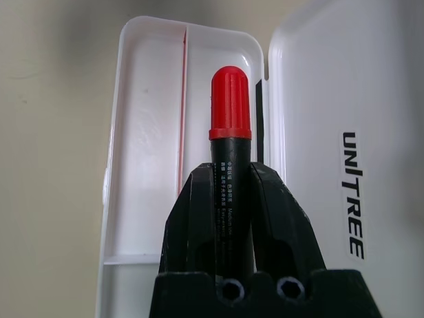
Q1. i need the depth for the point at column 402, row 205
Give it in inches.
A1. Roughly 3.8 in

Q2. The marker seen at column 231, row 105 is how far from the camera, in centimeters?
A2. Roughly 11.1 cm

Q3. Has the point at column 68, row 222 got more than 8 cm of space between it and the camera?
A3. Yes

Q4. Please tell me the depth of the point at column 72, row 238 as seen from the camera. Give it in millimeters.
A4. Roughly 140 mm

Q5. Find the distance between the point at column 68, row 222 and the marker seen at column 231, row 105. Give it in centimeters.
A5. Roughly 10.4 cm

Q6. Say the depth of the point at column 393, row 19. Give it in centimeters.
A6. Roughly 10.4 cm

